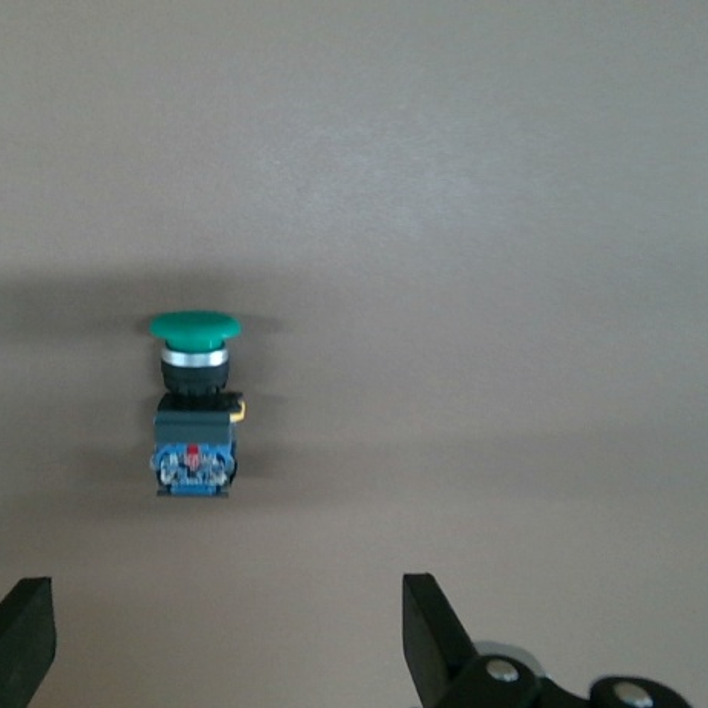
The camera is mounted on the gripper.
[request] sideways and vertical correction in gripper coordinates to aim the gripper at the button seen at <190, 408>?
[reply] left 2.1 cm; up 3.2 cm
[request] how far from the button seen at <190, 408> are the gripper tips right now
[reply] approx. 10.6 cm
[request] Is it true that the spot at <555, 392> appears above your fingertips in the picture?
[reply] yes
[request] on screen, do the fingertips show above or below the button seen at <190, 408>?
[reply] below
